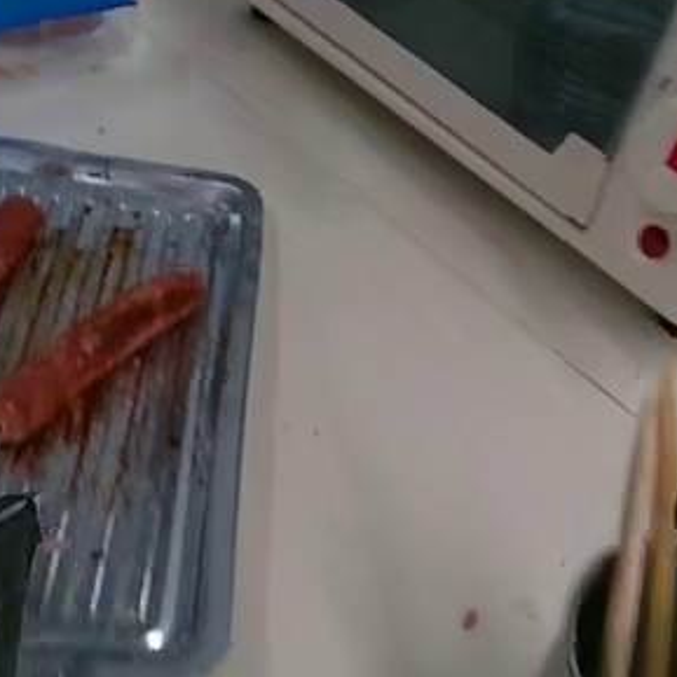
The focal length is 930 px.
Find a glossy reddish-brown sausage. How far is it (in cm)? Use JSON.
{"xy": [19, 406], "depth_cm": 27.5}
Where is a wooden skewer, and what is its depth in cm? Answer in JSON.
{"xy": [624, 612], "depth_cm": 17.0}
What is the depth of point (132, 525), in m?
0.27
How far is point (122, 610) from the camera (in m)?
0.25
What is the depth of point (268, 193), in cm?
41.3
